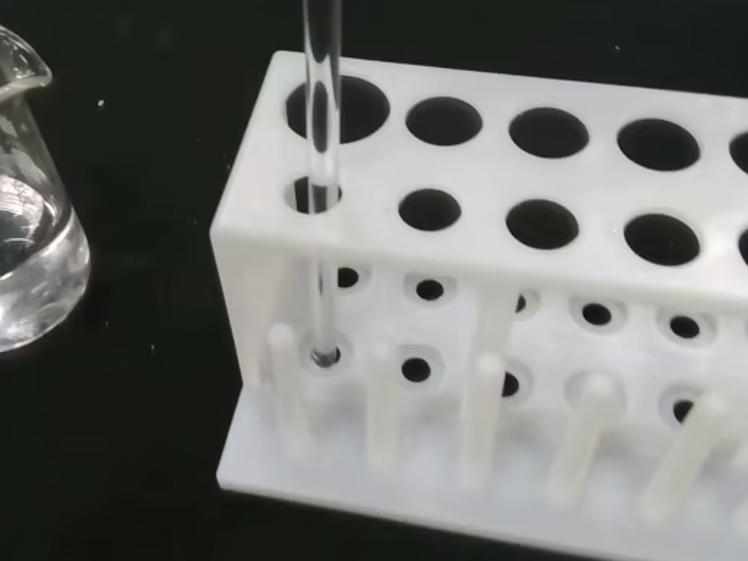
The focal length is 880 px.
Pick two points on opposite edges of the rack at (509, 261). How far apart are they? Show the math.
Actual size ≈ 13.3 cm
Opposite edges: (489, 536), (536, 78)
Apparent size = √((536 - 489)² + (536 - 78)²) = 460 px
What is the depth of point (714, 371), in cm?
28.7
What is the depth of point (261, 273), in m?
0.235
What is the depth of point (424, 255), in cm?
21.4
